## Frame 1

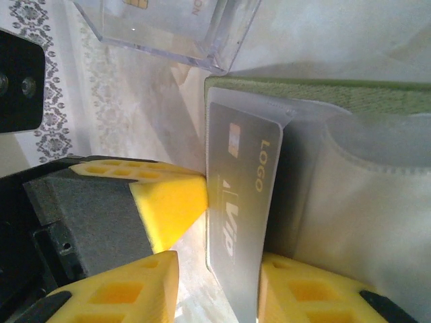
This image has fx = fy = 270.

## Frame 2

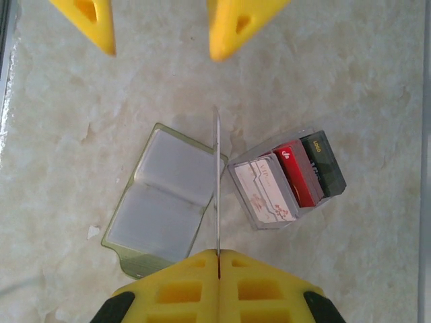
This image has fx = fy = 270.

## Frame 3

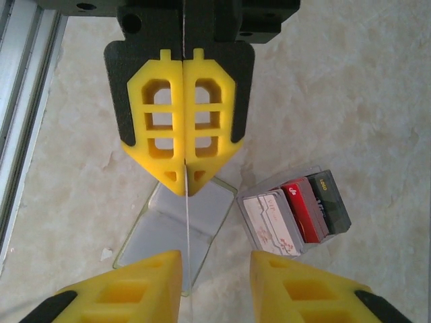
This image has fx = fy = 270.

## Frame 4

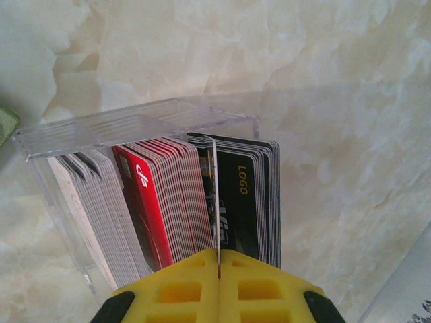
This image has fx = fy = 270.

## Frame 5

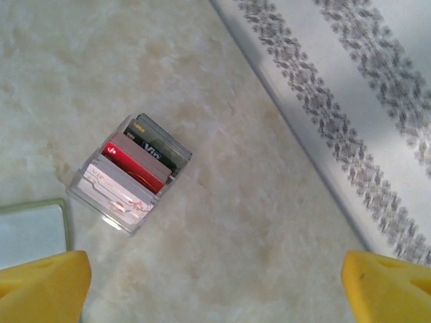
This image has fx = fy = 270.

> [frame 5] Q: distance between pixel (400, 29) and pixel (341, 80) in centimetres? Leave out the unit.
11.4
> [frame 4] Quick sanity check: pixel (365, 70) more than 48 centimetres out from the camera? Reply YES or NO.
NO
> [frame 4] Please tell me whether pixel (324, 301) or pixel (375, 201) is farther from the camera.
pixel (375, 201)
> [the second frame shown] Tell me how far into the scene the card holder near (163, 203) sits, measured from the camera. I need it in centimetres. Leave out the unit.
32.3
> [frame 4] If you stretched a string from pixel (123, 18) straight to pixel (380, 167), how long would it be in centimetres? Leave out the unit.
26.2
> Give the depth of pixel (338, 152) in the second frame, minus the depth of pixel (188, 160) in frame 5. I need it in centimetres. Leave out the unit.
8.4
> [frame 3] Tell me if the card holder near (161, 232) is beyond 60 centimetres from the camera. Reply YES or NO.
NO
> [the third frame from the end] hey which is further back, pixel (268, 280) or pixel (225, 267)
pixel (225, 267)
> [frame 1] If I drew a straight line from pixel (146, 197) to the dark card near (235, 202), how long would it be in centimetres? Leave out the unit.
3.7
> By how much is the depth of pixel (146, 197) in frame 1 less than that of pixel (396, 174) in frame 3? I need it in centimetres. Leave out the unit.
40.5
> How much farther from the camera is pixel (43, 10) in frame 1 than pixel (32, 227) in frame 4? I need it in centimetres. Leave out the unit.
43.4
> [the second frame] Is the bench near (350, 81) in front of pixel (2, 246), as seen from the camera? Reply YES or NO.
NO
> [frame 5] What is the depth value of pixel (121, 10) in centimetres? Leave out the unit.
48.0
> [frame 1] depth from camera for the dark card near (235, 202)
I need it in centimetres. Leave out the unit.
9.2
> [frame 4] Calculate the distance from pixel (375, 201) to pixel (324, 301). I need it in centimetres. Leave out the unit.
26.9
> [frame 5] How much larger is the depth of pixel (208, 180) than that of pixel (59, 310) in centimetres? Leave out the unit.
36.8
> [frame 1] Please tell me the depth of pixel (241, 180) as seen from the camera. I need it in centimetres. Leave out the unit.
8.7
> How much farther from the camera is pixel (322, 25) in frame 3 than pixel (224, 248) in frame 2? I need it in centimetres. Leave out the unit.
12.0
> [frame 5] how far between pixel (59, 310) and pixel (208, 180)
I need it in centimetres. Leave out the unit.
37.0
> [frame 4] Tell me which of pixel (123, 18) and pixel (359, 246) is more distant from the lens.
pixel (359, 246)
